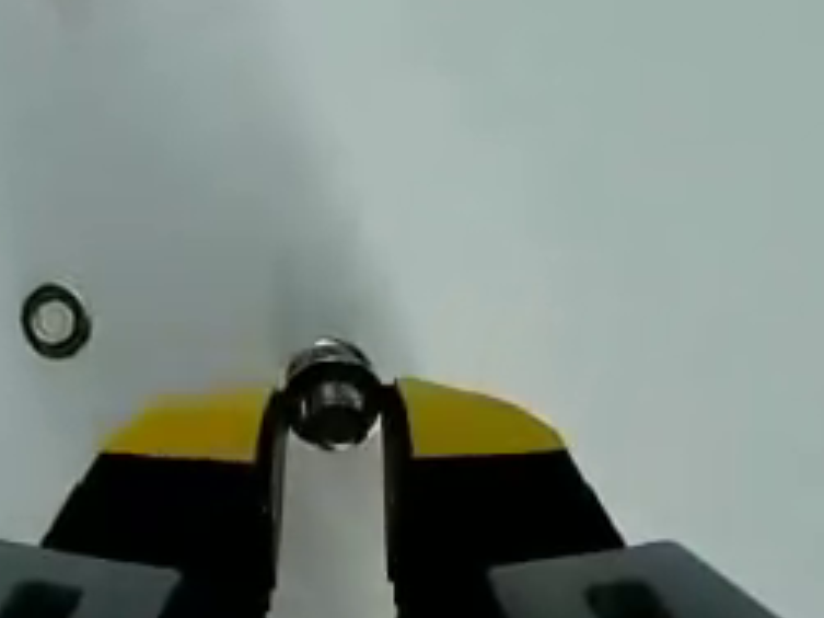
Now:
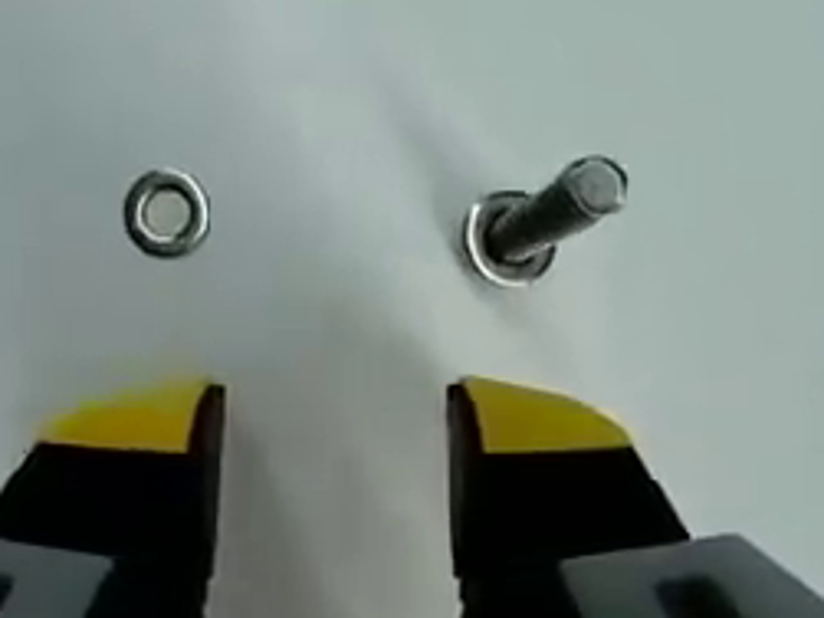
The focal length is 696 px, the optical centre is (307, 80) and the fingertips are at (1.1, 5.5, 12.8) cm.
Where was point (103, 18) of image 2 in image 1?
[26, 129]
